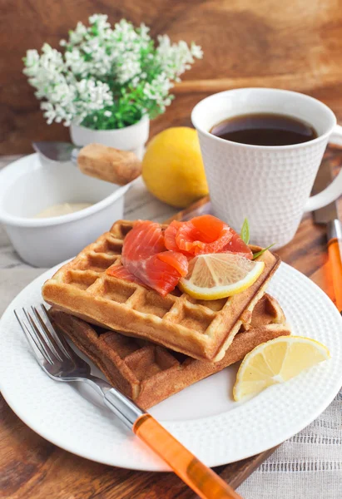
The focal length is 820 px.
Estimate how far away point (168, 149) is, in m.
0.632
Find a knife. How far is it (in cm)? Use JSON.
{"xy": [94, 160], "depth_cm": 60.0}
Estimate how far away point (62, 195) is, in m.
0.649
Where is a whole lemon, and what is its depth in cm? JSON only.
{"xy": [175, 167], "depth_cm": 62.9}
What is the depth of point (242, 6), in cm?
69.6
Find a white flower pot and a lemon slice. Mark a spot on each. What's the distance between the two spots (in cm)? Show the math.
White flower pot: pixel (114, 136), depth ≈ 66.1 cm
Lemon slice: pixel (276, 363), depth ≈ 47.1 cm
Offset across the image ≈ 18.9 cm
Depth offset = 66.1 − 47.1 = 19.0 cm
Straight-line distance = √(offset across the image² + depth offset²) = √(18.9² + 19.0²) = 26.8 cm
